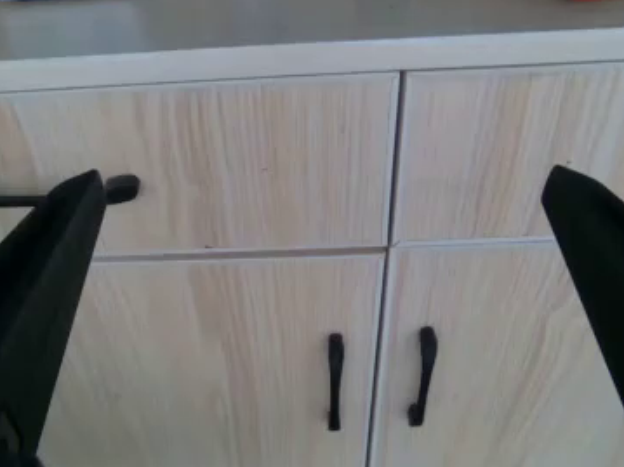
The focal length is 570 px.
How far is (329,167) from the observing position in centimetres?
32.7

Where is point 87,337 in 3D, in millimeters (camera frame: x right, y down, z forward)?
(-166, 77, 415)

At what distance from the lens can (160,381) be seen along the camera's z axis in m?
0.46

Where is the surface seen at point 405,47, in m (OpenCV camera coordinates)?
(0.047, -0.094, 0.284)

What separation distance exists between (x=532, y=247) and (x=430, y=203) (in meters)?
0.09

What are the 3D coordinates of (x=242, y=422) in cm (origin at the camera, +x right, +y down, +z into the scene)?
(-6.2, 16.8, 51.0)

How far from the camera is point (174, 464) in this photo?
1.828 ft

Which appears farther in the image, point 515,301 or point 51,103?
point 515,301

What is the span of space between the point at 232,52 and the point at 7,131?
0.409 feet

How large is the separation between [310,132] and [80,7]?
6.19 inches

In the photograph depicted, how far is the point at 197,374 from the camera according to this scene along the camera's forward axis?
456 mm

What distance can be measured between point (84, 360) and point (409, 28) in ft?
1.10

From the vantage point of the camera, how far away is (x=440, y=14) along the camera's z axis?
30.5 cm

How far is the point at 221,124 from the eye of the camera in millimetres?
297

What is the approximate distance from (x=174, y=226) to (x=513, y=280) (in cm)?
23.8

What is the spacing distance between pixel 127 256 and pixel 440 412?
0.31m

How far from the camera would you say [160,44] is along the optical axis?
0.28m

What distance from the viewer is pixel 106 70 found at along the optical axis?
275 millimetres

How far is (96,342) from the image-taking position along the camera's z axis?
421 millimetres

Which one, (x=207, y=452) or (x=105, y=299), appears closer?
(x=105, y=299)

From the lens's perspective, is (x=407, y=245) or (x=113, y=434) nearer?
(x=407, y=245)

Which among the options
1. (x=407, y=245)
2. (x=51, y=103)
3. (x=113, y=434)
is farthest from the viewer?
(x=113, y=434)

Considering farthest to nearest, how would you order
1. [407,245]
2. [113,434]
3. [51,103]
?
[113,434] → [407,245] → [51,103]
